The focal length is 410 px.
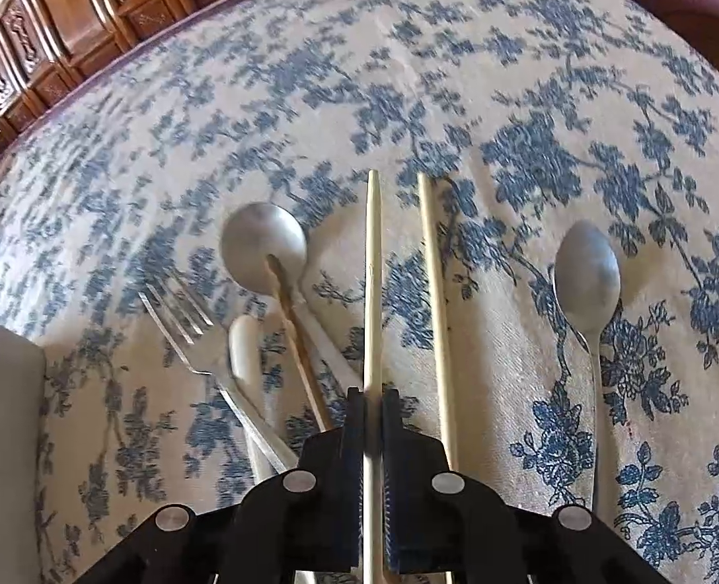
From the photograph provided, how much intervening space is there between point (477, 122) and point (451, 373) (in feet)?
0.472

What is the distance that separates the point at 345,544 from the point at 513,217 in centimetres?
15.5

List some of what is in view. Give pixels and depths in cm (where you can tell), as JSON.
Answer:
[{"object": "brown chopstick", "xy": [302, 346], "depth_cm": 17.5}, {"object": "pale chopstick", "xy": [373, 287]}, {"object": "white spoon", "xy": [246, 346], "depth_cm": 17.4}, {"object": "metal fork", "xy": [203, 346], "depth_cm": 19.1}]

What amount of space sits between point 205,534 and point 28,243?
1.398ft

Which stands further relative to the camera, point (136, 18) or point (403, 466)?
point (136, 18)

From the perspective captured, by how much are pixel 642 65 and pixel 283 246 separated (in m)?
0.273

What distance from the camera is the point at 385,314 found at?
0.172m

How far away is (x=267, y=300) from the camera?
0.193 metres

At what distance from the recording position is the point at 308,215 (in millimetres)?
211

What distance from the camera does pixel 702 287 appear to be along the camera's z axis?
0.132m

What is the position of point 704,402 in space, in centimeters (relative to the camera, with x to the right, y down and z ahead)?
(13.5, 4.3, 11.2)

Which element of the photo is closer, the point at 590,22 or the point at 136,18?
the point at 590,22

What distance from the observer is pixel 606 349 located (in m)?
0.137

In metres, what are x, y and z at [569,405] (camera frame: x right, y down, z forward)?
(0.077, 0.042, 0.132)

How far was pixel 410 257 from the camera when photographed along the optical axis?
0.595ft

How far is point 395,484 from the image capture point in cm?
7.9

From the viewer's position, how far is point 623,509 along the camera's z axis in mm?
108
